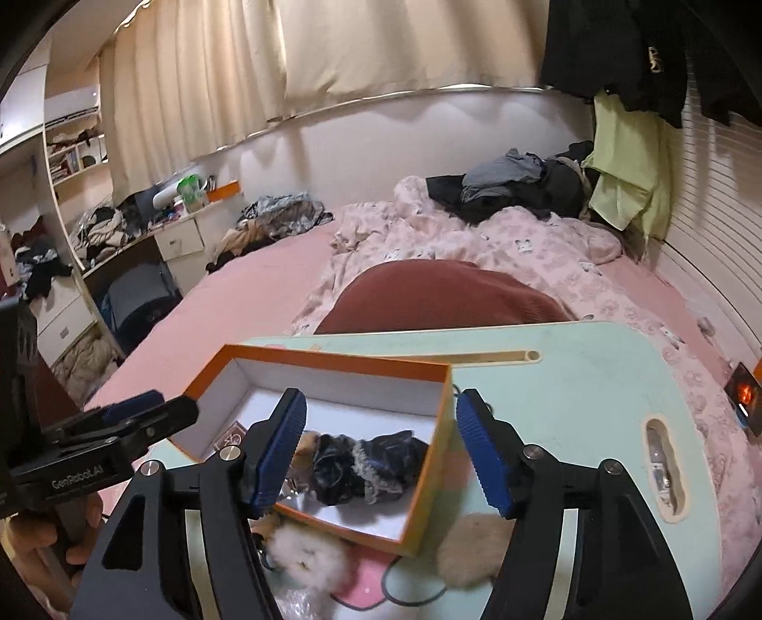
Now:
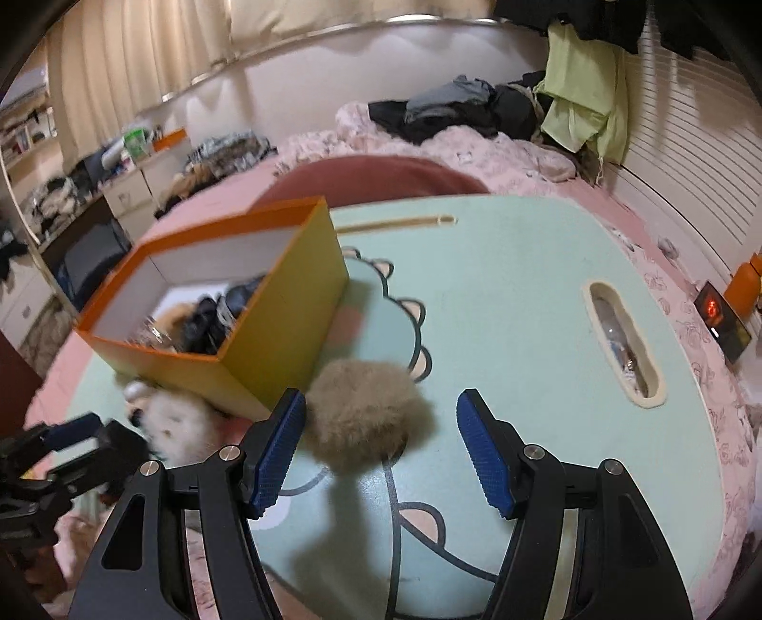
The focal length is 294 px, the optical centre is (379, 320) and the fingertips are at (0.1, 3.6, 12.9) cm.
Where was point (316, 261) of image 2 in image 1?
[444, 420]
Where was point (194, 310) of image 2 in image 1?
[317, 447]
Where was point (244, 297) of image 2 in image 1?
[389, 460]
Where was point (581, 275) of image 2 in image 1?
[641, 412]
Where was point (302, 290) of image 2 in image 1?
[438, 453]
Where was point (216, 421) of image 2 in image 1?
[346, 552]
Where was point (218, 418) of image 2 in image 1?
[347, 549]
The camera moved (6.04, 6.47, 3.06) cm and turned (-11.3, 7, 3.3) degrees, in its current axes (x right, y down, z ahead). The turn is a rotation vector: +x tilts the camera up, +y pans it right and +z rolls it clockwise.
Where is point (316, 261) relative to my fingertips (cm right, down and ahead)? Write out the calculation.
Match in image 1: (444, 420)
Lens distortion: too large to triangulate
Estimated depth ≈ 16.9 cm
Right of the camera = (x - centre x) × depth / focal length = (316 - 379) × 16.9 / 294 = -3.6 cm
Down from the camera = (y - centre y) × depth / focal length = (261 - 320) × 16.9 / 294 = -3.4 cm
From the fingertips = (right, down, depth) - fingertips = (-3.6, -3.4, 16.9) - (0.1, 3.6, 12.9) = (-3.7, -7.0, 4.0) cm
Between the fingers? no
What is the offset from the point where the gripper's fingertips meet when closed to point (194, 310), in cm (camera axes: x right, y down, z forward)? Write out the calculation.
Match in image 1: (317, 447)
Lens distortion: too large to triangulate
Estimated depth ≈ 16.7 cm
Right of the camera ≈ -12.2 cm
Down from the camera ≈ -0.7 cm
From the fingertips = (right, down, depth) - fingertips = (-12.2, -0.7, 16.7) - (0.1, 3.6, 12.9) = (-12.3, -4.3, 3.8) cm
Between the fingers? no
